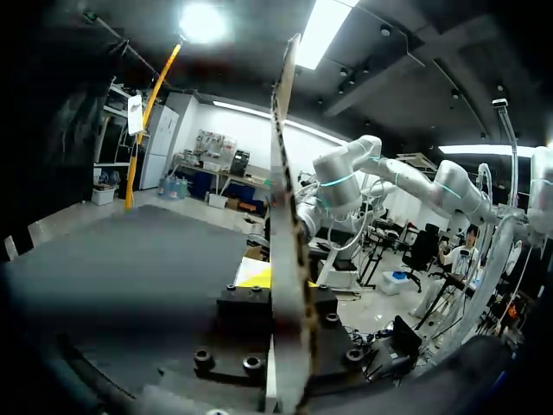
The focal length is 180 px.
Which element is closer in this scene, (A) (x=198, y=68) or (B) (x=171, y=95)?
(A) (x=198, y=68)

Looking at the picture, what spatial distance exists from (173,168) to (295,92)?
363.9 centimetres

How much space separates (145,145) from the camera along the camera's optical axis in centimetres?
297.6

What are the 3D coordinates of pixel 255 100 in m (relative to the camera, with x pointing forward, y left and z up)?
(4.230, 0.590, 2.673)

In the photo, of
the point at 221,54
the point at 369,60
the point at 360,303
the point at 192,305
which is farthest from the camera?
the point at 221,54

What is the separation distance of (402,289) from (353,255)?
122.4cm

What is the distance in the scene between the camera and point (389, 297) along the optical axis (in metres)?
1.843

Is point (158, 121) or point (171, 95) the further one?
point (171, 95)

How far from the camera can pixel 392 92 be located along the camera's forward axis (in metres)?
2.519

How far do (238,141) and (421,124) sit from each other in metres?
4.678

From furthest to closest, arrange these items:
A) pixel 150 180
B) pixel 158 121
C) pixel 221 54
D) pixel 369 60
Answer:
pixel 150 180, pixel 158 121, pixel 221 54, pixel 369 60

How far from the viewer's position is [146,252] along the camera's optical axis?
351 millimetres

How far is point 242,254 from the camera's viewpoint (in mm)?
536

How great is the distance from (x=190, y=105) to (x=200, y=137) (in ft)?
3.193

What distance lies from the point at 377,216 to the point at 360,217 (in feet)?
0.776

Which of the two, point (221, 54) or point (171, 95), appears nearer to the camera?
point (221, 54)

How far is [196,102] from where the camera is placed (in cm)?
420.5

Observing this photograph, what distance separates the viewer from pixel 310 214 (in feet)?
1.504

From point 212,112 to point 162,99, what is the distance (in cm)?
160.0

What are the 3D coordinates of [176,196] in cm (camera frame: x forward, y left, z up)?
(337.6, 209.6, 12.7)

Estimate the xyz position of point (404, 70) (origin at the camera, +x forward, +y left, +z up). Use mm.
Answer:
(1488, -1691, 1765)

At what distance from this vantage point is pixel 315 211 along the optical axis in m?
0.477

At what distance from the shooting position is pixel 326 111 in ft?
13.167
